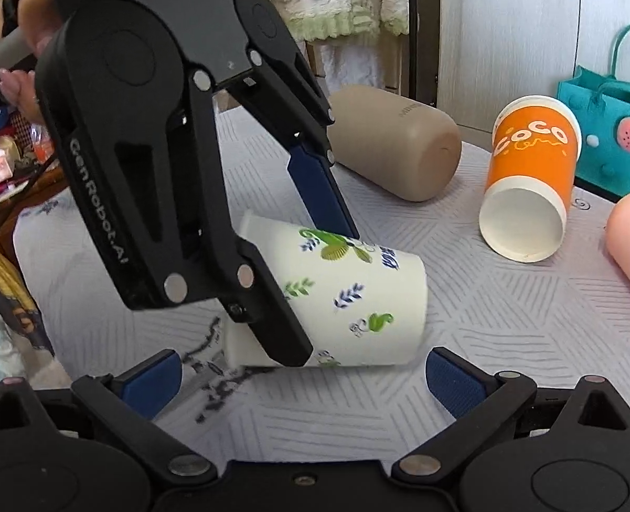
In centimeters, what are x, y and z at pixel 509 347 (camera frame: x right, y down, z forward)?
(10.3, 4.7, 18.3)

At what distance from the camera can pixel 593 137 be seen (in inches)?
23.31

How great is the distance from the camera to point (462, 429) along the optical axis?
6.5cm

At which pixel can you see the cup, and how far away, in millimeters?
[351, 303], 145 millimeters

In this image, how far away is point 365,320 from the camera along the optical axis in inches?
5.80

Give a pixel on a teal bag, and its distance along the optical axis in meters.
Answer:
[624,135], 0.523 meters

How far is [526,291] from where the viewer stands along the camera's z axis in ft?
0.702

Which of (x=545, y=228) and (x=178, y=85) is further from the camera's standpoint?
(x=545, y=228)

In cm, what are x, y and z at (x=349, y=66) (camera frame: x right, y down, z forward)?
(9.8, -53.0, 99.6)

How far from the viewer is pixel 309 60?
1.228 m

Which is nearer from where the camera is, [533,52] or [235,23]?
[235,23]

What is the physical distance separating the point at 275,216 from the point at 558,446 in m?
0.253

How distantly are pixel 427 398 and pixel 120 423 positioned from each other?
5.43 inches

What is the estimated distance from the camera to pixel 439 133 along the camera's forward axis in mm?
255

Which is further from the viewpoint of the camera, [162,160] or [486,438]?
[162,160]

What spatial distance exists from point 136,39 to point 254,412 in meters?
0.151

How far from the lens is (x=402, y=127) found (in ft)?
0.853

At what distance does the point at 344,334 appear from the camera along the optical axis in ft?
0.481

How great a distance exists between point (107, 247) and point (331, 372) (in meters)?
0.127
